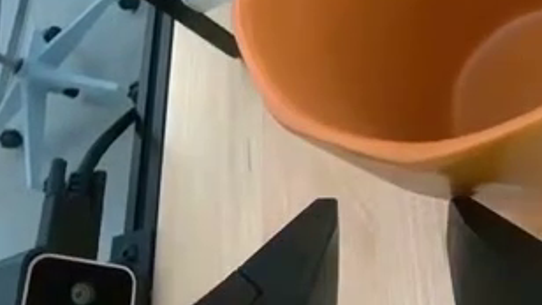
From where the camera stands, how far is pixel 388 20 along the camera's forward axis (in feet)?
0.424

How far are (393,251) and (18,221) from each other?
72.45 inches

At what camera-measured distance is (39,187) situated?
1802 millimetres

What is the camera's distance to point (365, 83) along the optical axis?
0.122 m

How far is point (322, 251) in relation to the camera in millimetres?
82

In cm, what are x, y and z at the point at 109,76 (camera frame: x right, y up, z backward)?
(-47.6, 23.1, -178.6)

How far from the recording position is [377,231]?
18.6cm

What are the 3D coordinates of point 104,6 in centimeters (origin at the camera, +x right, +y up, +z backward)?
(-52.0, 46.7, -187.3)

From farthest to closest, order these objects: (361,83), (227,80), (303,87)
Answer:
(227,80) → (361,83) → (303,87)

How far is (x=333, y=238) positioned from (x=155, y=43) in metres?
0.234

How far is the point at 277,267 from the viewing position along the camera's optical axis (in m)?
0.077

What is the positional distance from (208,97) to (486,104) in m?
0.144

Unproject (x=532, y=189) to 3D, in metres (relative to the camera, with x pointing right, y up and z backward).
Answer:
(0.045, -0.007, -0.094)

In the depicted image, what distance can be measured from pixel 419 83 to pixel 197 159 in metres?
0.133

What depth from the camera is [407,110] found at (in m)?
0.133

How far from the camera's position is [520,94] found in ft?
0.452

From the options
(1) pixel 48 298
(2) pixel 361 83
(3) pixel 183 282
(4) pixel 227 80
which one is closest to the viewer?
(2) pixel 361 83

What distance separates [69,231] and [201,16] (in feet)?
0.318

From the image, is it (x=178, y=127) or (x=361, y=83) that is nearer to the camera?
(x=361, y=83)

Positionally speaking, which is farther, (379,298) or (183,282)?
(183,282)

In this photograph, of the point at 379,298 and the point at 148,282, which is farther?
the point at 148,282

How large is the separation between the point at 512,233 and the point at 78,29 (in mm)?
1922

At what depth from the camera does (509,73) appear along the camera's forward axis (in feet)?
0.462
